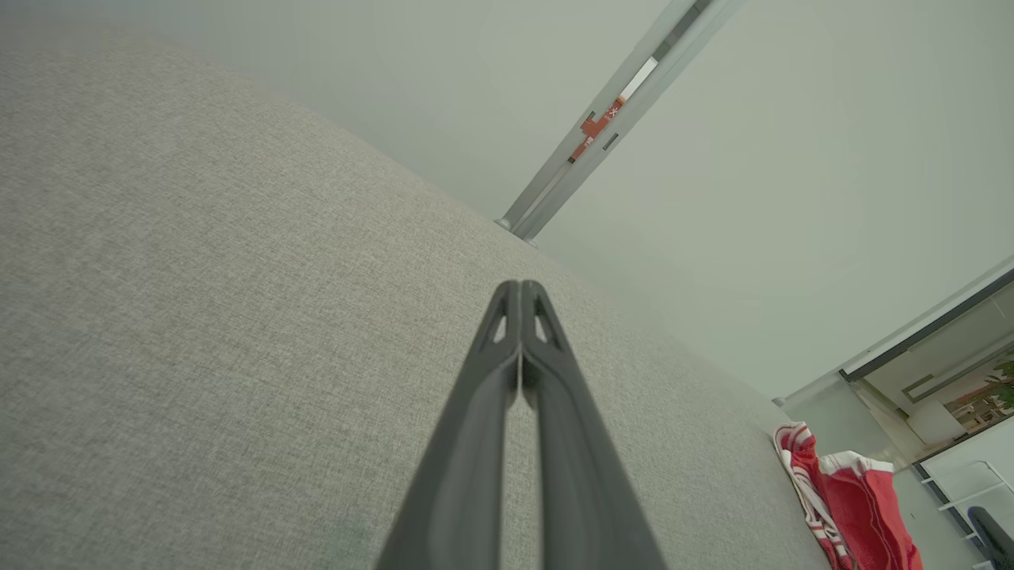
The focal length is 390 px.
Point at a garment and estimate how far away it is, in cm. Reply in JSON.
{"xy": [840, 499], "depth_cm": 39.7}
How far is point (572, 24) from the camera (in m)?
0.595
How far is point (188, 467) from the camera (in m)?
0.139
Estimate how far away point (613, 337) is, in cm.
40.5
